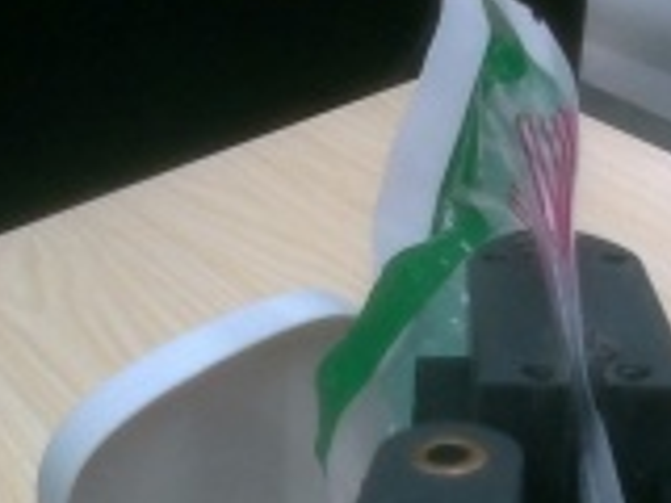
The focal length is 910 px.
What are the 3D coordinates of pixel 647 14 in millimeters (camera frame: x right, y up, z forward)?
(890, 675, 2492)

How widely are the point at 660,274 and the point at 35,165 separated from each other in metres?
0.732

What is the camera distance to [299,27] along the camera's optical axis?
1.171 metres

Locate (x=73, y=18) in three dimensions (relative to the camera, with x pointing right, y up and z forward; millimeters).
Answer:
(-262, 238, 970)

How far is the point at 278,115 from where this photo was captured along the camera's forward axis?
1.192 m

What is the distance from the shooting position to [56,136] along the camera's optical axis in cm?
100.8

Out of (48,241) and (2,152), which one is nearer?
(48,241)

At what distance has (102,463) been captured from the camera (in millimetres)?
156

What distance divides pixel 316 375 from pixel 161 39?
92.8 cm

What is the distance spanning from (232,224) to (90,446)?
0.373m

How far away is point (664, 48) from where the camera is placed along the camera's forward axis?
231.7 cm

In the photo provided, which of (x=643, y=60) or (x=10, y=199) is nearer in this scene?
(x=10, y=199)

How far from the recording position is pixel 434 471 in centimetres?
6.8

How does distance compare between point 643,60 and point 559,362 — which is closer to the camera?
point 559,362

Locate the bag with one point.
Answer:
[484,73]

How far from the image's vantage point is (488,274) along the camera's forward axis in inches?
4.18

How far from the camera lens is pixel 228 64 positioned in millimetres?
1119
